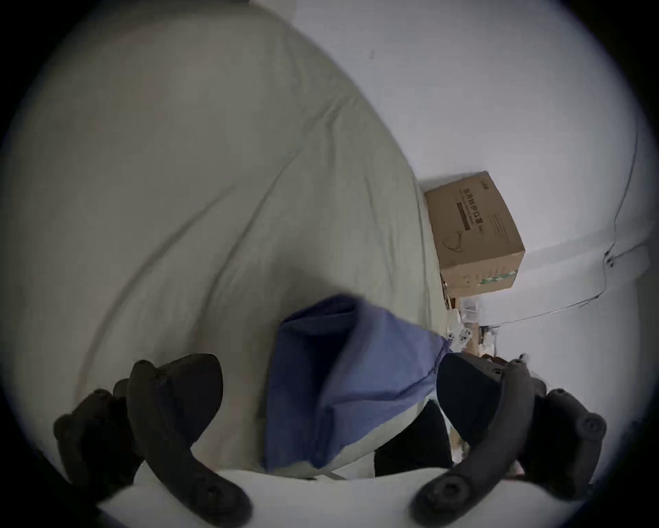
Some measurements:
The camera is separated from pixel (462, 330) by 88.5 cm.
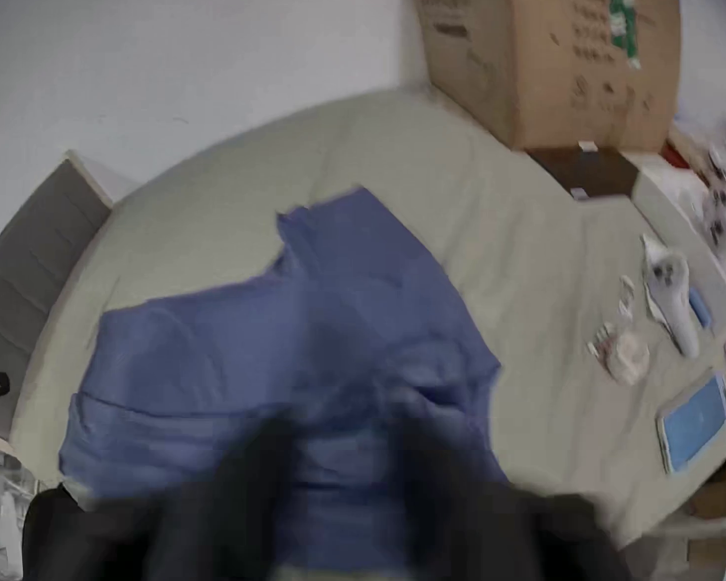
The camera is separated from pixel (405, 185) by 44.8 cm.
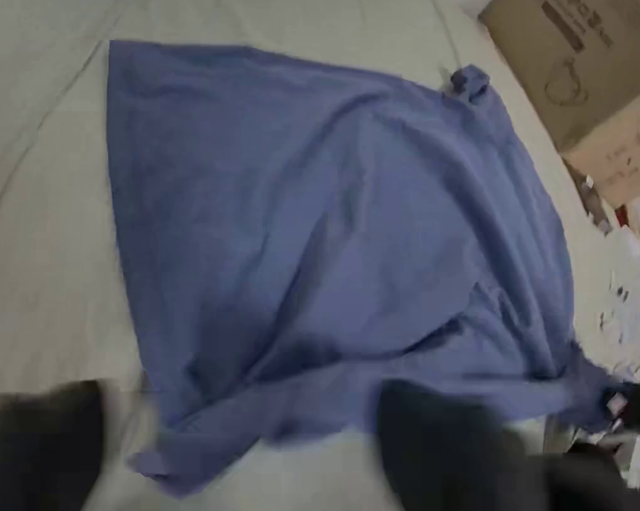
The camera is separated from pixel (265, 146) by 26.8 cm.
